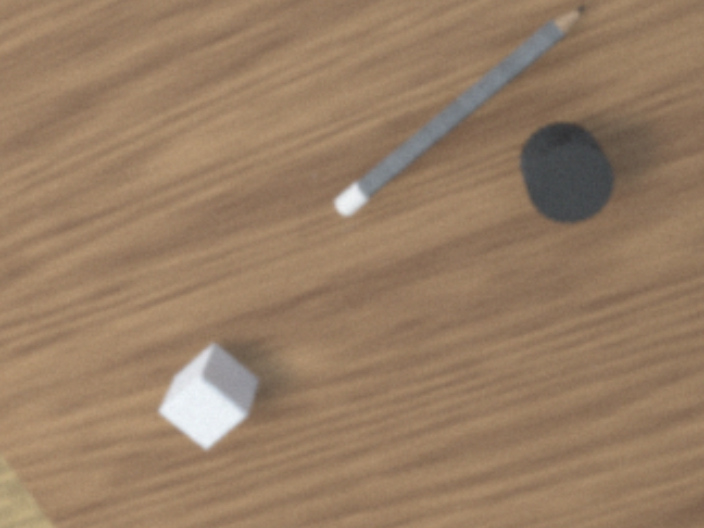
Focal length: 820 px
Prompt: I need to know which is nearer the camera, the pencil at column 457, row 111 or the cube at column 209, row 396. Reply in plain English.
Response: It's the pencil.

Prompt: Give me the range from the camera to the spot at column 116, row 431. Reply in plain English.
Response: About 45.7 centimeters from the camera.

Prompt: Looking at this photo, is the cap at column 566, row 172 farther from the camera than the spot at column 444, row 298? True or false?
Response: False

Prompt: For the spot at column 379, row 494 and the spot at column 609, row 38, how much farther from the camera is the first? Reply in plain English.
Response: I'd say 12.7 centimeters.

